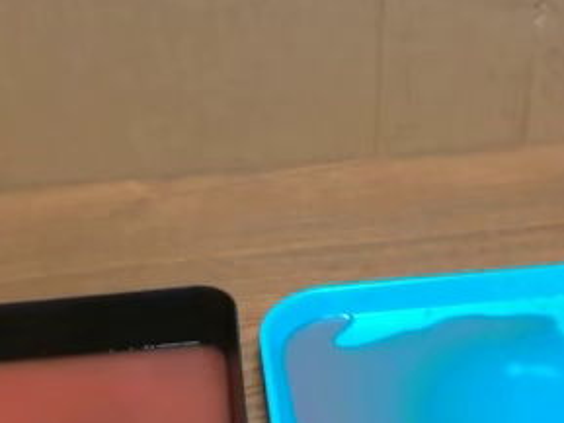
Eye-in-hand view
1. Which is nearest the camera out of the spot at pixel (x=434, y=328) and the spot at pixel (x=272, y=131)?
the spot at pixel (x=434, y=328)
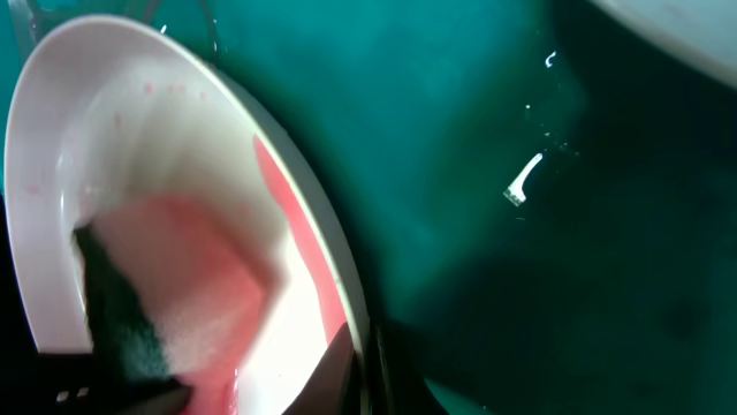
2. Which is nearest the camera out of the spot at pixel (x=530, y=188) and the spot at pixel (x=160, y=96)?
the spot at pixel (x=530, y=188)
